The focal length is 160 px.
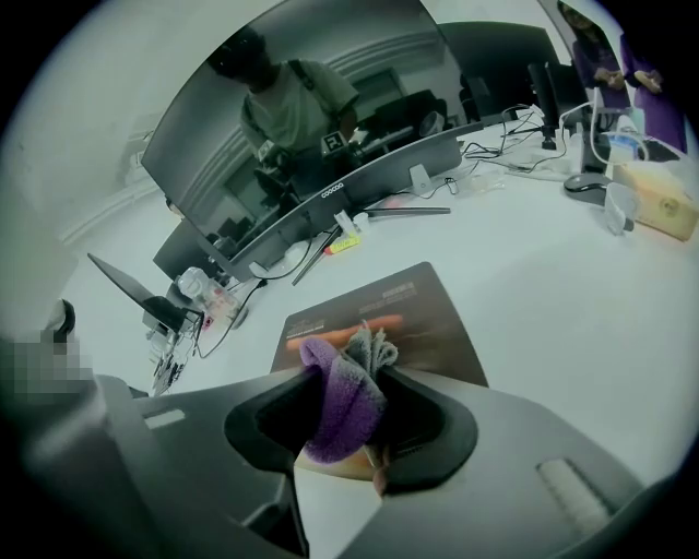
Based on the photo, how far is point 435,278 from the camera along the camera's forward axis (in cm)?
17.0

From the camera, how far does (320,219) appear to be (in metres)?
0.42

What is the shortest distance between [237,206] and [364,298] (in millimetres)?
304

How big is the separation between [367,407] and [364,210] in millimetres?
351

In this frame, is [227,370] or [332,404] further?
[227,370]

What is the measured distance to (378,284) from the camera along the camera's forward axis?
211mm

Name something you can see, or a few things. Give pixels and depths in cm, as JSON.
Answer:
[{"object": "curved monitor", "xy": [317, 130], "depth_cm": 20.2}, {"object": "bunched purple-and-grey cloth", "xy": [340, 395], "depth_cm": 8.6}]

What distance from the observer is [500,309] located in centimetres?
11.2

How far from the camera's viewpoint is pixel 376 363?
0.10 metres

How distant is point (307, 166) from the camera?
0.793 ft

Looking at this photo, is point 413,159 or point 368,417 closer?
point 368,417

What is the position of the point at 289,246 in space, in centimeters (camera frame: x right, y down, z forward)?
(-16.1, -10.1, 42.7)

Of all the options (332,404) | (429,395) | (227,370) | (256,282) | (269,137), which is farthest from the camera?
(256,282)

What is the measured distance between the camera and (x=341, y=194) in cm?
36.5

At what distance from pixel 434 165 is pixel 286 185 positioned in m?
0.33

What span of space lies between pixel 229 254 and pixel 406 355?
0.43 meters

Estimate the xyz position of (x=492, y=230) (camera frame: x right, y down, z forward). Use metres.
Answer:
(0.182, -0.067, 0.167)

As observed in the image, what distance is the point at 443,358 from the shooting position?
0.12 meters
